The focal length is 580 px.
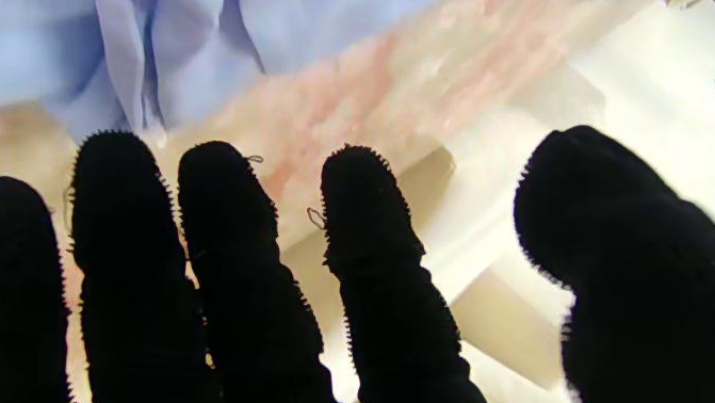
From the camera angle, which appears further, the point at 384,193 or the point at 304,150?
the point at 304,150

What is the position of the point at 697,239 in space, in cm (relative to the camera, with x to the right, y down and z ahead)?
(3.9, 0.4, 7.1)

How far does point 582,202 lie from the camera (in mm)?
80

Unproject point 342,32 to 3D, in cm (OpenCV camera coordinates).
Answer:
(-0.6, -5.7, 19.9)

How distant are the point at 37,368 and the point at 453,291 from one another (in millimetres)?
527

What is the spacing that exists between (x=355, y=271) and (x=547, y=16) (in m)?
0.513

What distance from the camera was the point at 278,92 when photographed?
1.023 feet

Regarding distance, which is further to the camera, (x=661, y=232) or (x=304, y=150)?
(x=304, y=150)

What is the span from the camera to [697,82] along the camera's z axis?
89.7 cm

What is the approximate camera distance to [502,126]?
74.5 centimetres

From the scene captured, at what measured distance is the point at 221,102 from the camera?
0.189 meters

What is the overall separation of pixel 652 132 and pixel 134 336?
0.837m

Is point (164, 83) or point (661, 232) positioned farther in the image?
point (164, 83)

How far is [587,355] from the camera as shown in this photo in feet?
0.248

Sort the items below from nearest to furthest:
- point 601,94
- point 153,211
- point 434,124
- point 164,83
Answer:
1. point 153,211
2. point 164,83
3. point 434,124
4. point 601,94

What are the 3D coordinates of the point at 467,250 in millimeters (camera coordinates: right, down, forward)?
(113, 51, 625)

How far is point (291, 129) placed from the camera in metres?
0.360

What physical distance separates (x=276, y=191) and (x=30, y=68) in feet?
0.888

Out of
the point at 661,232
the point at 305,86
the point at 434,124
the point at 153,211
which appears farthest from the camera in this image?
the point at 434,124

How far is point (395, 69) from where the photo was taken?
406 millimetres

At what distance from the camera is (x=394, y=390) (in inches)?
4.11

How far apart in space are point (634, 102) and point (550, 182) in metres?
0.836

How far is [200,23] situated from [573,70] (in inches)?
31.14
